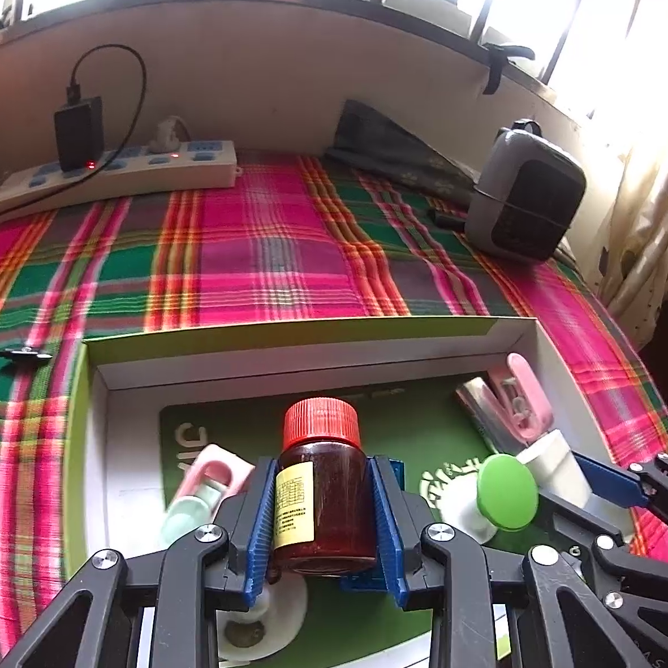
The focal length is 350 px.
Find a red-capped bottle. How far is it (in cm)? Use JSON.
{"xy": [323, 491], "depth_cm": 9.7}
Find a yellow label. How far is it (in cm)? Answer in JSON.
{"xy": [294, 526], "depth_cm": 9.1}
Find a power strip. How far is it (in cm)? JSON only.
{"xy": [201, 164], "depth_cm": 24.9}
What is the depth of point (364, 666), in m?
0.10
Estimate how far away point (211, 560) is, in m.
0.07
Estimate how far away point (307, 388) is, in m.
0.16
